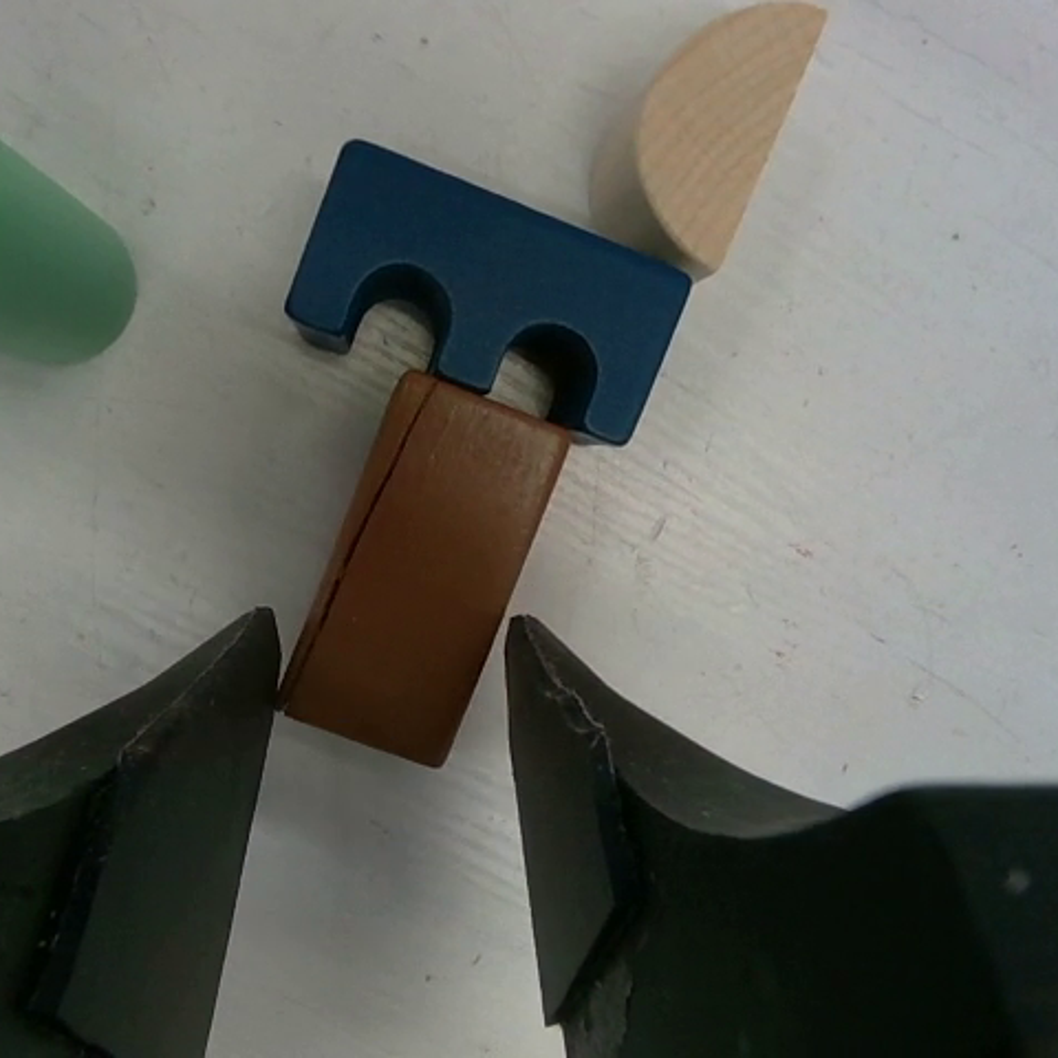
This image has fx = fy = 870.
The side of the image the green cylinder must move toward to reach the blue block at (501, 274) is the right.
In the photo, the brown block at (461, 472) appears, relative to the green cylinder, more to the right.
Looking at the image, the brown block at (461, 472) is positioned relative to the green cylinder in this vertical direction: down.
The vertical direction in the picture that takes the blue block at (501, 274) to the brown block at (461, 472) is down.
